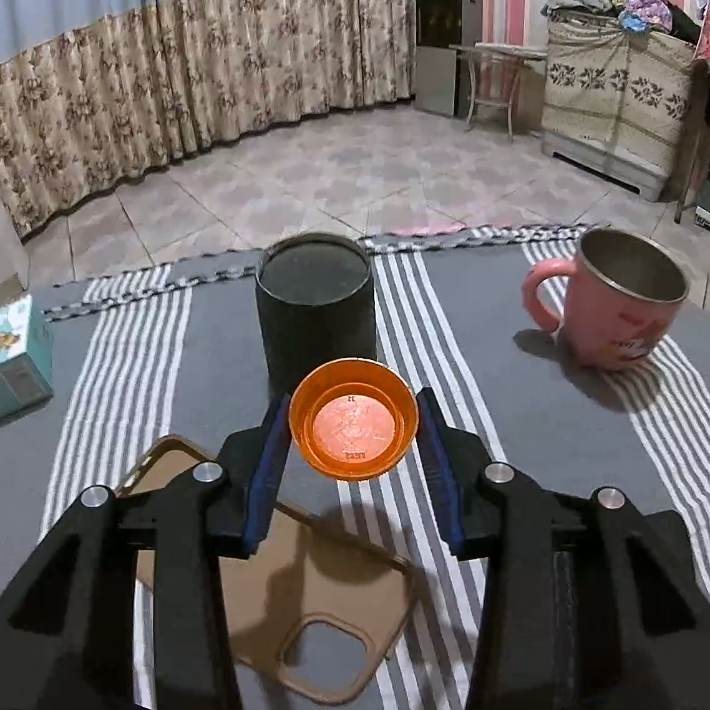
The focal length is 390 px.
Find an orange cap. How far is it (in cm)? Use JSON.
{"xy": [353, 414], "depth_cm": 11.5}
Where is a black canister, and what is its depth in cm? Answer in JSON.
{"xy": [312, 279], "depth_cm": 17.5}
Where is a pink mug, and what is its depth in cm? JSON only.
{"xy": [609, 259], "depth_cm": 20.4}
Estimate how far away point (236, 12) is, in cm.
163.0
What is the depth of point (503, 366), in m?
0.22
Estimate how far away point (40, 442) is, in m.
0.18
